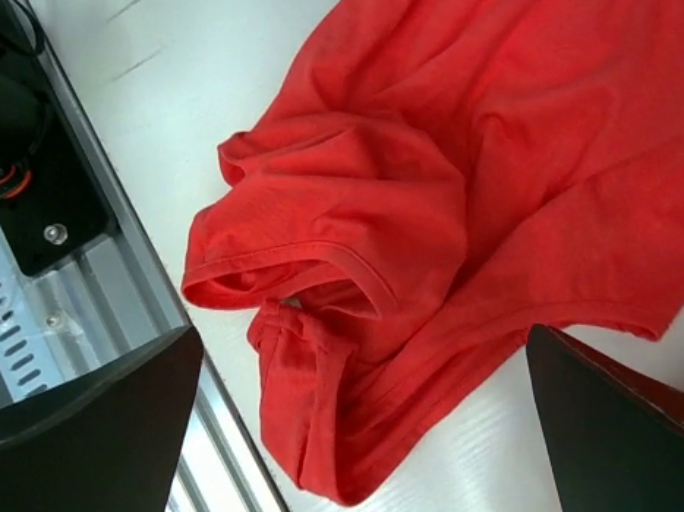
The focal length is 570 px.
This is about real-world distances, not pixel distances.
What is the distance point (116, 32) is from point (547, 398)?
14.87 inches

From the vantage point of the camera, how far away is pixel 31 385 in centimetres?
37.2

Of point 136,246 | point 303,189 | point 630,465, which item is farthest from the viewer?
point 136,246

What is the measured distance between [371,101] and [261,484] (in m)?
0.233

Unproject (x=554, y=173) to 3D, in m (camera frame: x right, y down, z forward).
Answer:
(0.111, -0.043, 0.294)

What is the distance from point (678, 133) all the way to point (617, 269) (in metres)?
0.074

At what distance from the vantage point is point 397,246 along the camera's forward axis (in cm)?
27.5

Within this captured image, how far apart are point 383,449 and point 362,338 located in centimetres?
6.1

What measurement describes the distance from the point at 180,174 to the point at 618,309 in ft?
0.898

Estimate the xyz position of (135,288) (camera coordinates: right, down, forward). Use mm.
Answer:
(-131, 21, 367)

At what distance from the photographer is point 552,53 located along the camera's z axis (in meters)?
0.286

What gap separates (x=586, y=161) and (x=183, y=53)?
0.262m

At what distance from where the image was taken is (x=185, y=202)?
0.369 metres

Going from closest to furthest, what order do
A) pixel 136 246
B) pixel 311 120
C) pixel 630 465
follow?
pixel 630 465, pixel 311 120, pixel 136 246

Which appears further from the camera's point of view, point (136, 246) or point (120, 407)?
point (136, 246)

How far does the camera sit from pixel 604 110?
276 mm

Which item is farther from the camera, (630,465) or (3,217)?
(3,217)

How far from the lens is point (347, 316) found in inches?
12.07

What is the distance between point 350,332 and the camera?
307mm

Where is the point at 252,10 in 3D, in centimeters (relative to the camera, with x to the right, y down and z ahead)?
(-5.7, -15.8, 37.6)

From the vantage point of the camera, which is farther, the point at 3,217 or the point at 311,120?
the point at 3,217

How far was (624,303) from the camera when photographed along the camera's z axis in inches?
11.77

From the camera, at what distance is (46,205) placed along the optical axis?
14.78 inches
